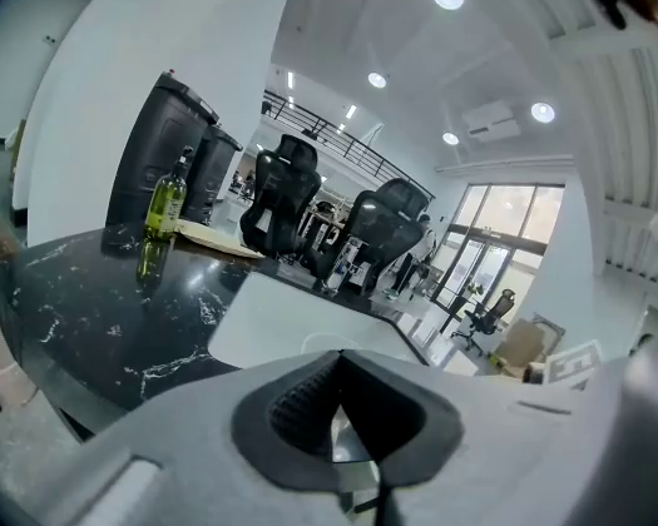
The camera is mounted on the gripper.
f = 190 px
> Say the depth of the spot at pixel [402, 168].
594.2 cm
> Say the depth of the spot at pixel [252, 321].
27.3 cm
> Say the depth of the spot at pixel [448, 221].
573.6 cm
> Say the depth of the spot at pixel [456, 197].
566.0 cm
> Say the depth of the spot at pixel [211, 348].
18.3 cm
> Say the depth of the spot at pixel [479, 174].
481.3 cm
